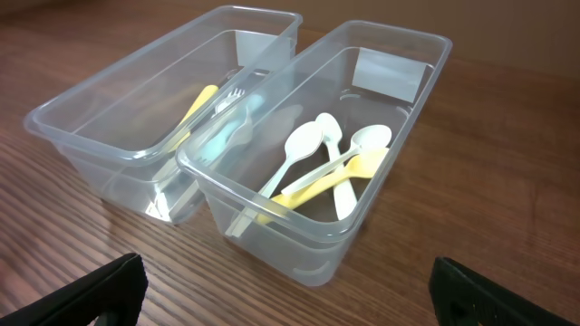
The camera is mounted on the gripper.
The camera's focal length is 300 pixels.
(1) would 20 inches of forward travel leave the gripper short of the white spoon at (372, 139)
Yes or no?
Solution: No.
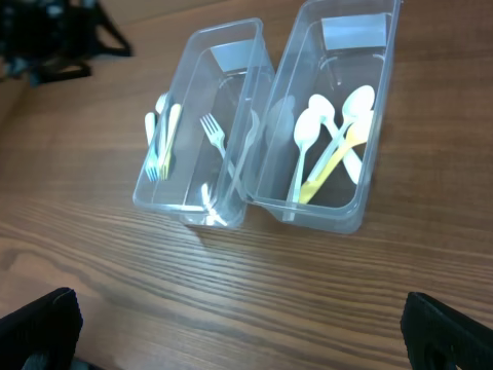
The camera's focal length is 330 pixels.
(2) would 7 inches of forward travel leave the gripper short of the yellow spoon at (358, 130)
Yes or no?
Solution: Yes.
